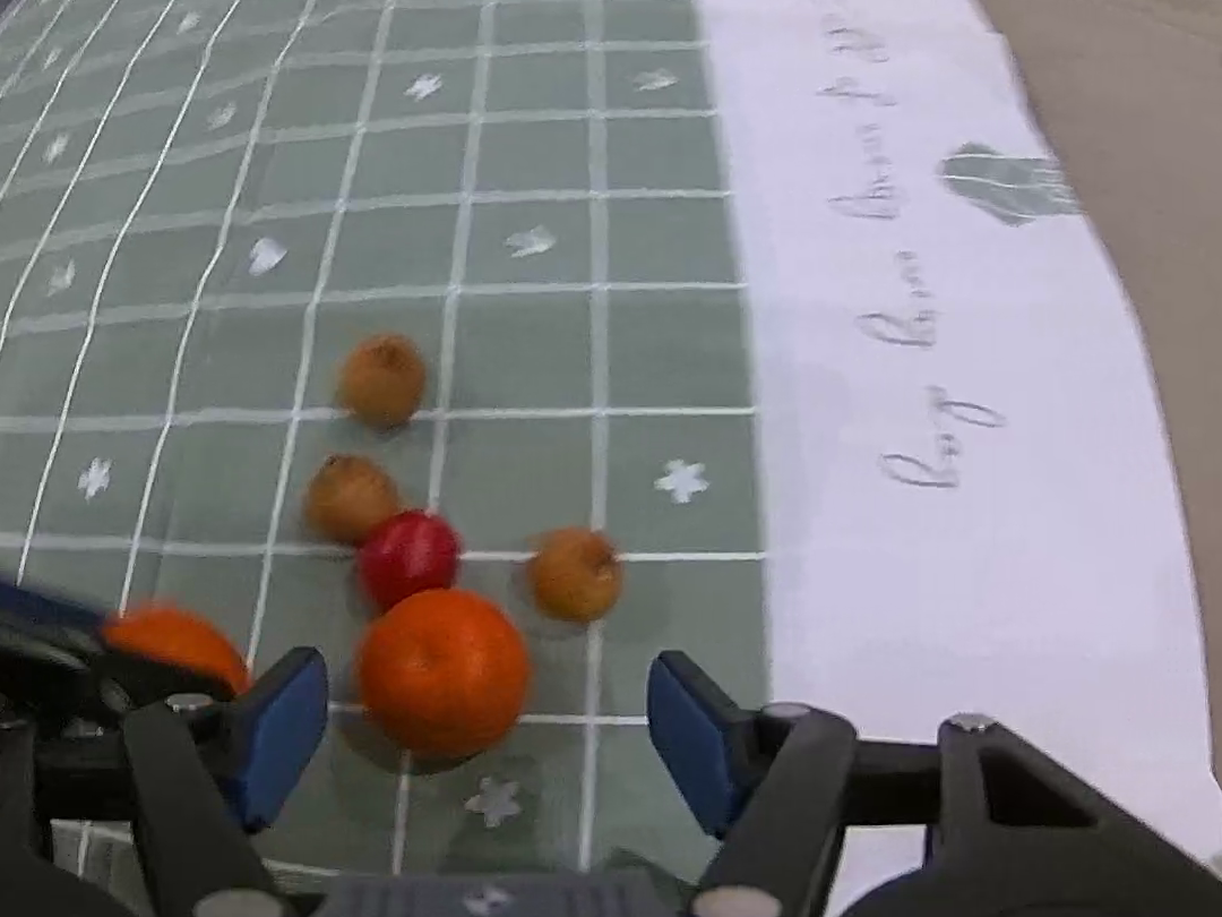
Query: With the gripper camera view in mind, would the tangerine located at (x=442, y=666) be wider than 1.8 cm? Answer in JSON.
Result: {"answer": true}
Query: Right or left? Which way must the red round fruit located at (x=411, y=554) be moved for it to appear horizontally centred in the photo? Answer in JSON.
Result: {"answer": "right"}
